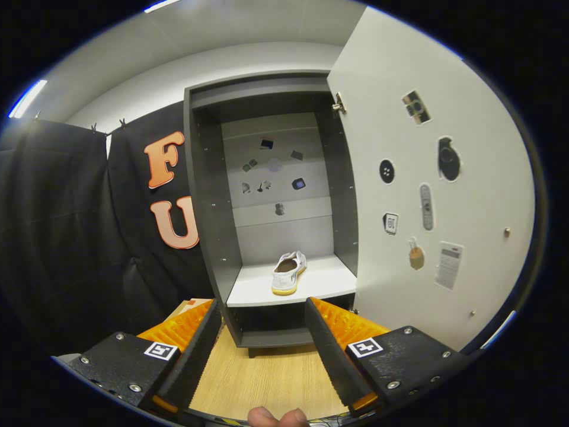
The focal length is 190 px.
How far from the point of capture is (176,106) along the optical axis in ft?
2.54

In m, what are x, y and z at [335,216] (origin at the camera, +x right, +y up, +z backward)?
(0.170, -0.011, -0.626)

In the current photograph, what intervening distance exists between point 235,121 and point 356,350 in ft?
2.46

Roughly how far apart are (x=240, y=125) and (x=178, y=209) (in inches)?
20.65

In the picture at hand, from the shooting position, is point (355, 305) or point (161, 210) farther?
point (161, 210)

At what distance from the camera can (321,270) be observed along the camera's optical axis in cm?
55.7

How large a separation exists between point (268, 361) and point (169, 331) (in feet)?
1.92

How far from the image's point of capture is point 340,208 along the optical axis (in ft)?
1.86

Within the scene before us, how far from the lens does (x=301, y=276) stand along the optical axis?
1.758 feet

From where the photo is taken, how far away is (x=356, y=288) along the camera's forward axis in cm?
42.8

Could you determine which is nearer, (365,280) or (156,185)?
(365,280)

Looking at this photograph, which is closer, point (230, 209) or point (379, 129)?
point (379, 129)

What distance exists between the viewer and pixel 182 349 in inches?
2.49

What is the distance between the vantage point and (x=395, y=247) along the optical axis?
27.9 centimetres

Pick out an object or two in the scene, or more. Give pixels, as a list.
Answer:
- bright strip light [27, 98]
- plain white wall [211, 71]
- door [430, 196]
- light wood-grain floor [267, 370]

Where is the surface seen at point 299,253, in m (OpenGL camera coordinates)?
(0.048, -0.146, -0.610)

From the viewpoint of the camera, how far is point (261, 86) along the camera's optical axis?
37.7 centimetres

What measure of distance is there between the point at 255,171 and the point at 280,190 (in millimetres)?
114
